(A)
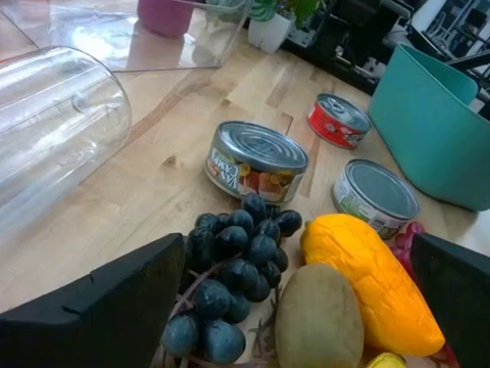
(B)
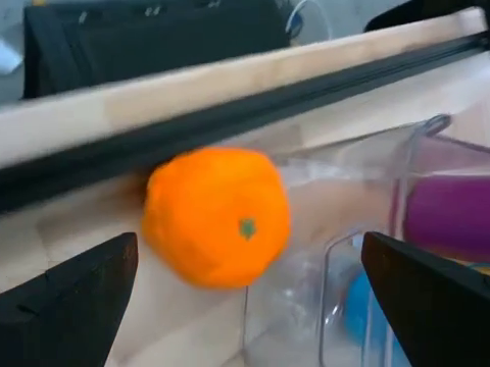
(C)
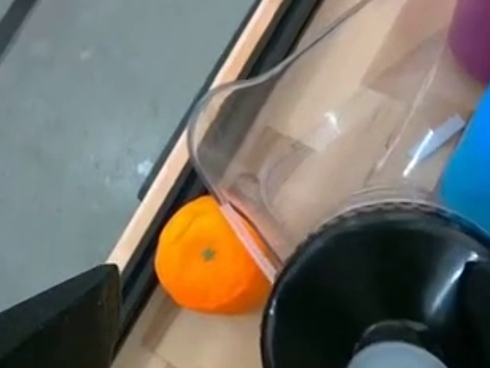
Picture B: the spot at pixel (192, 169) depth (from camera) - 6 in
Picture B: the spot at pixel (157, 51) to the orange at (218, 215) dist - 16 in
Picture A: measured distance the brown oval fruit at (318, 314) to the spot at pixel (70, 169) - 7 in
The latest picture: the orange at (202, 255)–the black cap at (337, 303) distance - 7 in
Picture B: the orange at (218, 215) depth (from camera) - 5 in
